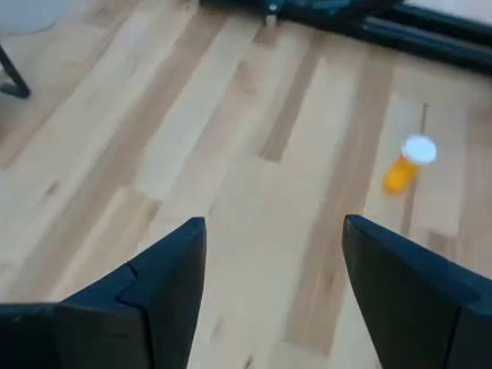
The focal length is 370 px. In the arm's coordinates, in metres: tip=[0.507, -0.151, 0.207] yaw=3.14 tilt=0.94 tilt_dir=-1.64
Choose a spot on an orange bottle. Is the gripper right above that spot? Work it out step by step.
Orange bottle: pixel (407, 165)
Where the gripper would land: (232, 342)
Gap right in the image: about 0.150 m
Gap up in the image: about 0.135 m
Image right, in the arm's axes = (cos(yaw), sin(yaw)) = (cos(3.14), sin(3.14)) = (-1.000, 0.002)
Image up, in the arm's axes = (-sin(yaw), cos(yaw)) = (-0.002, -1.000)
Move = gap right * image right + gap up * image up = 0.150 * (-1.000, 0.002) + 0.135 * (-0.002, -1.000) = (-0.150, -0.135) m
Goal = tip + move = (0.507, -0.151) + (-0.150, -0.135) = (0.357, -0.286) m
Distance to move = sqrt((-0.150)^2 + (-0.135)^2) = 0.202 m
Lined up (within 0.02 m)? 0.202 >= 0.02, so no
